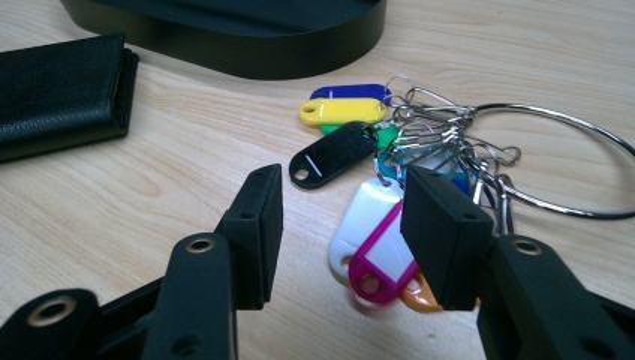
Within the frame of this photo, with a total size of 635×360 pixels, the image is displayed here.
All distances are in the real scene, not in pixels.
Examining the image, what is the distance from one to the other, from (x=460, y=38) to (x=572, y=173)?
127mm

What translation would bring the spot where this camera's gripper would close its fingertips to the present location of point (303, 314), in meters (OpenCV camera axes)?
(-0.014, 0.043, 0.008)

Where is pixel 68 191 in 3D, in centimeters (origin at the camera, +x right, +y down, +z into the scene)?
(-12.4, 0.6, 16.1)

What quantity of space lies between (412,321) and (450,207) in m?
0.062

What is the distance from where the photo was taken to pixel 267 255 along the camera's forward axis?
75mm

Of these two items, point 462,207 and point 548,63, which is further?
point 548,63

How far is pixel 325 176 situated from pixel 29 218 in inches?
5.56

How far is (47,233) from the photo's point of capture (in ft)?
0.482

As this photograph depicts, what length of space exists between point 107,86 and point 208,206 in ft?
0.328

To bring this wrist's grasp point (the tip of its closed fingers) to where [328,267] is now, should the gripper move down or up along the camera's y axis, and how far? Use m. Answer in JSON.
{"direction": "down", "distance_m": 0.029}

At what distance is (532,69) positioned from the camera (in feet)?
0.679

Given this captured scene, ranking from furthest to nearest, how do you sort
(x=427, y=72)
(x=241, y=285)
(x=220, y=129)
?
(x=427, y=72) > (x=220, y=129) > (x=241, y=285)

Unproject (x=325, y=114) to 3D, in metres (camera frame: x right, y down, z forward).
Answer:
(0.005, -0.035, 0.176)

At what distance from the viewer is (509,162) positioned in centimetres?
15.8

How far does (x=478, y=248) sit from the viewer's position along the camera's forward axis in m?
0.070

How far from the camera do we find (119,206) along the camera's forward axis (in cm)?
15.5

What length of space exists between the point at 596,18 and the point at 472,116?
0.549ft

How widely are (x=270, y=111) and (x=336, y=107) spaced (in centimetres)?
4.0

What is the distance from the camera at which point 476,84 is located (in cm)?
19.9

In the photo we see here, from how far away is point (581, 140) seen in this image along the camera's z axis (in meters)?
0.168

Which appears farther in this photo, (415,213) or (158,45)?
(158,45)

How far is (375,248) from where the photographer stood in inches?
4.91

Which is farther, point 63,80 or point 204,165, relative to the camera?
point 63,80

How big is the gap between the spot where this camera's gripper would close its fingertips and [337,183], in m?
0.045

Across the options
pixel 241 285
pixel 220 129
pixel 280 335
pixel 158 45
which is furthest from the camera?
pixel 158 45

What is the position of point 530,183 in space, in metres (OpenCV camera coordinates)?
(0.101, 0.002, 0.153)

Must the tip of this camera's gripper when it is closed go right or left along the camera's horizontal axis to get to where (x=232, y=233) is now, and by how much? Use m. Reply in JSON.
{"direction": "left", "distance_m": 0.027}
